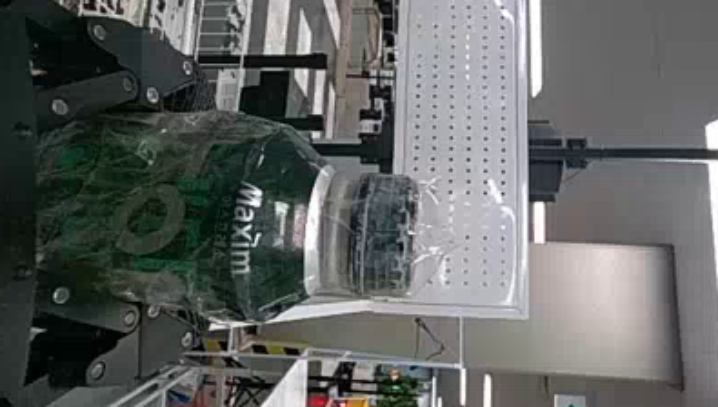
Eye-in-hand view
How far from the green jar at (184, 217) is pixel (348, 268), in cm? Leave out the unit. 4.5
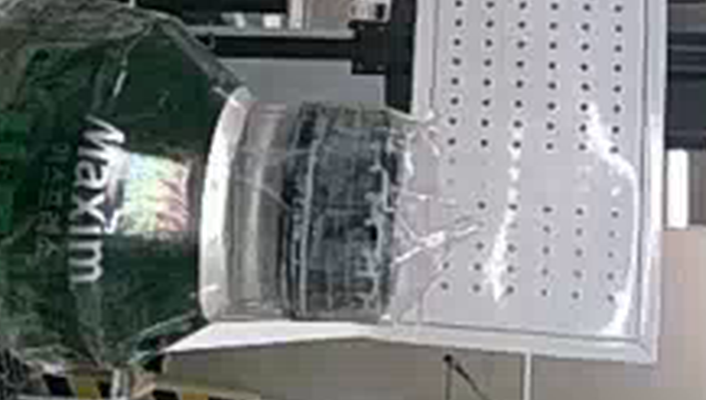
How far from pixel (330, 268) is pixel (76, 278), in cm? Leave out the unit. 3.5
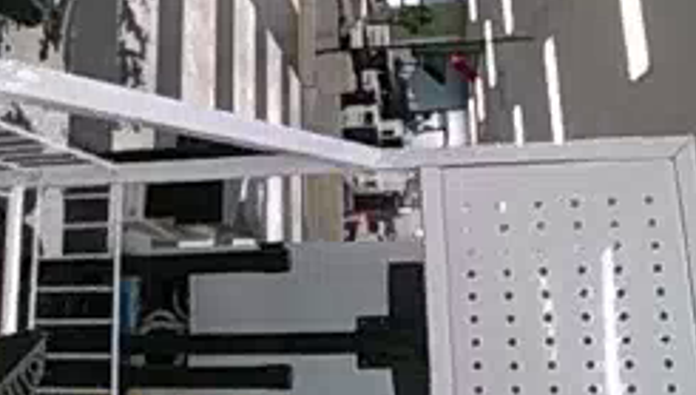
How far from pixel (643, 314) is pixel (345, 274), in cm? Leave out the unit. 173.5
